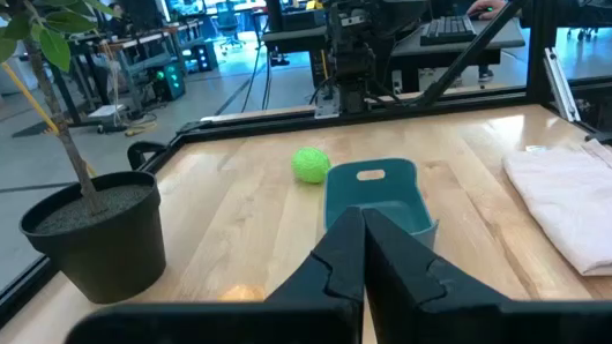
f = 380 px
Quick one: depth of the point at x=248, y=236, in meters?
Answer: roughly 0.457 meters
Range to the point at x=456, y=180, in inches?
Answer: roughly 19.3 inches
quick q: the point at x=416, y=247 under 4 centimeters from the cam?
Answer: nope
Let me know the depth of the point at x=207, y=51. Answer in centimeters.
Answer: roughly 511.1 centimeters
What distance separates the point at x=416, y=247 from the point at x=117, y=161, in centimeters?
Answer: roughly 337.9 centimeters
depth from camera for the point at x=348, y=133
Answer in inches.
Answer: roughly 28.1 inches
